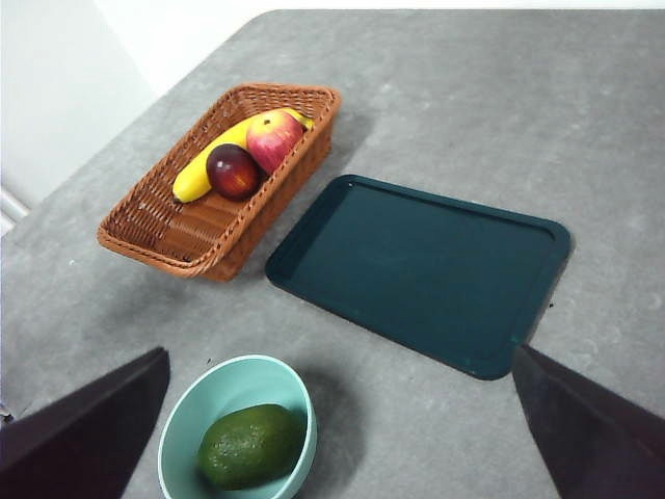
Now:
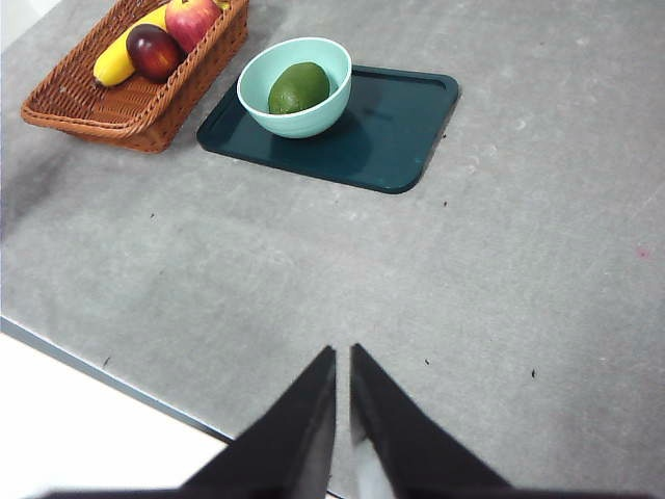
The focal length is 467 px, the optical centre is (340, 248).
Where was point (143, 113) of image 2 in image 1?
[210, 253]
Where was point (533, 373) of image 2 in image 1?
out of view
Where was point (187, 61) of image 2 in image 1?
[261, 192]
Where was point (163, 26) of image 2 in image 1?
[244, 146]
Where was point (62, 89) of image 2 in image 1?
[142, 206]
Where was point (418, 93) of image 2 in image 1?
[518, 240]
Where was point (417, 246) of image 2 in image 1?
[510, 468]
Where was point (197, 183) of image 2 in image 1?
[259, 326]
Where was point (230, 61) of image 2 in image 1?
[309, 179]
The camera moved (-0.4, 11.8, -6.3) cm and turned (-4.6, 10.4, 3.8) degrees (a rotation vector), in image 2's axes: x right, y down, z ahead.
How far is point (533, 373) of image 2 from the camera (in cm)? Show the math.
In image 1: out of view, so can't triangulate
Depth by eye: about 33.7 cm
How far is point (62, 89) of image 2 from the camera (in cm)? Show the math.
In image 1: (142, 206)
Lens distortion: small
Without the rotation = (142, 206) rotated by (4.6, -10.4, -3.8) degrees = (26, 179)
Disparity in y = 179 - 89 = 90 px
Pixels from centre = 179 - 248 = -69 px
Depth = (focal length * move down - pixels from centre * move ahead) / disparity = (467 * 11.8 - (-69) * (-6.3)) / 90 = (5510.6 - 434.7) / 90 = 5075.9 / 90 = 56.4 cm
